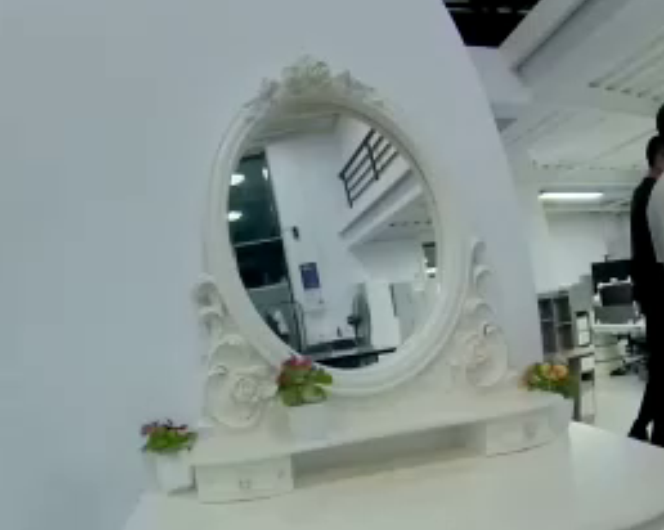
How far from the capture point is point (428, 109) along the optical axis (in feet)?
3.13

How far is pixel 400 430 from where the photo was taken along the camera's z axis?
26.14 inches

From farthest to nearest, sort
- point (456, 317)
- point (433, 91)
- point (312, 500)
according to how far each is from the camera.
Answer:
1. point (433, 91)
2. point (456, 317)
3. point (312, 500)

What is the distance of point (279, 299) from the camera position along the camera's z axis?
31.81 inches

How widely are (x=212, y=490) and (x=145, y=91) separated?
0.84 metres

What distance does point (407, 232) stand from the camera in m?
0.93

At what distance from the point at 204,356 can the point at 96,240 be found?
336mm

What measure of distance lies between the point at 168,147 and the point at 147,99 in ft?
0.43

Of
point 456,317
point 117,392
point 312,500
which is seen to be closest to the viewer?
point 312,500

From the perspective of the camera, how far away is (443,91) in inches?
38.46

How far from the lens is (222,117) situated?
0.83 m

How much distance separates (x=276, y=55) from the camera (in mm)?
891

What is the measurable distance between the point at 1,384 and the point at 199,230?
0.56m

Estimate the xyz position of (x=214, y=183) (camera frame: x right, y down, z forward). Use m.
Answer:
(-0.217, -0.165, 0.759)

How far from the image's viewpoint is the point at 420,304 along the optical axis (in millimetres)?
892

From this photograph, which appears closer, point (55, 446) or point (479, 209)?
point (55, 446)

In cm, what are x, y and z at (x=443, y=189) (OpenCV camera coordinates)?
(23.8, -16.0, 90.1)

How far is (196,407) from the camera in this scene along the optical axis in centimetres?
71.4

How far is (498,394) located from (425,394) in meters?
0.16

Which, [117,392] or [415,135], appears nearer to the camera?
[117,392]

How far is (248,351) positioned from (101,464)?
15.79 inches

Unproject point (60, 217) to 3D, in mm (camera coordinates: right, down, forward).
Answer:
(-549, -131, 697)

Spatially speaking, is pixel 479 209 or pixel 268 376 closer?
pixel 268 376
